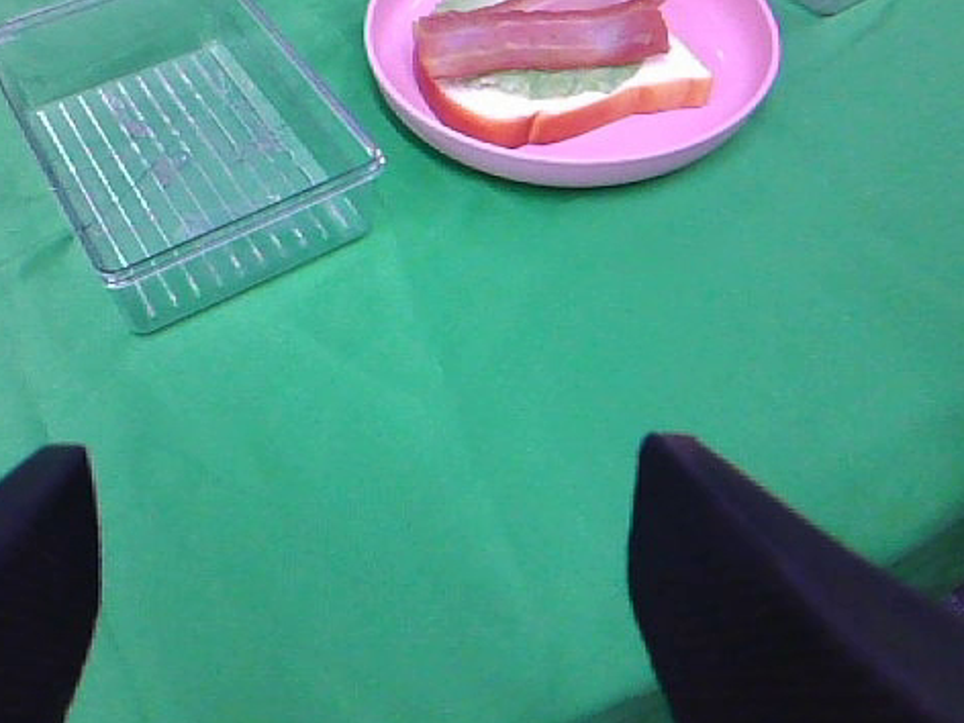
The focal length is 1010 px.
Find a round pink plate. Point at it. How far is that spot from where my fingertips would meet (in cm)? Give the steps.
Where the fingertips would meet: pixel (359, 509), depth ≈ 12.1 cm
Round pink plate: pixel (715, 9), depth ≈ 55.1 cm
Forward = object depth - fingertip depth = 55.1 - 12.1 = 43.0 cm
Right of the fingertips ≈ 19.4 cm
Down from the fingertips ≈ -16.0 cm
Distance = √(forward² + right² + down²) = √(43.0² + 19.4² + (-16.0)²) = 49.8 cm
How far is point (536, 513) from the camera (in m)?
0.382
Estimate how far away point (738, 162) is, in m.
0.497
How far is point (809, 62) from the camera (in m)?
0.544
